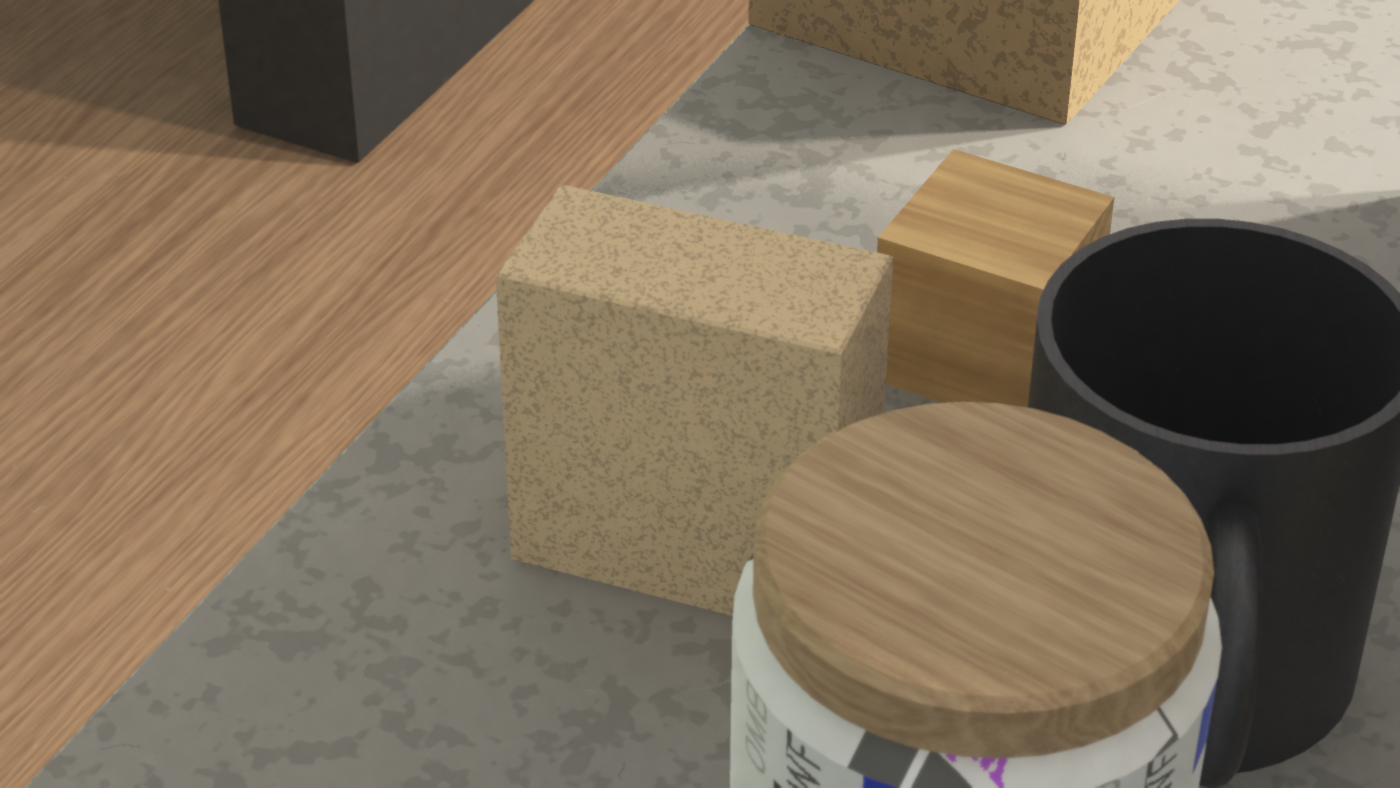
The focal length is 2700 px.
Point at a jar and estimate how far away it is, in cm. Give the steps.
Position in the image: (973, 612)
Opposite edges: (735, 595), (1210, 595)
Size in the image = 1210 - 735 = 475 px
Actual size ≈ 8.7 cm
Distance from the camera = focal length × actual size / size in the image = 2700 × 8.7 / 475 = 49.5 cm
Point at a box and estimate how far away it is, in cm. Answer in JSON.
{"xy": [672, 384], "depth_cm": 59.7}
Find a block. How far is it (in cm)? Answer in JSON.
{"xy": [979, 275], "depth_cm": 66.7}
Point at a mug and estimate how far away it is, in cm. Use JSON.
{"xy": [1247, 377], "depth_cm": 62.2}
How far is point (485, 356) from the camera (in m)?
0.71
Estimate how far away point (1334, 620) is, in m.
0.58
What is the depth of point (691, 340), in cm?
58.7
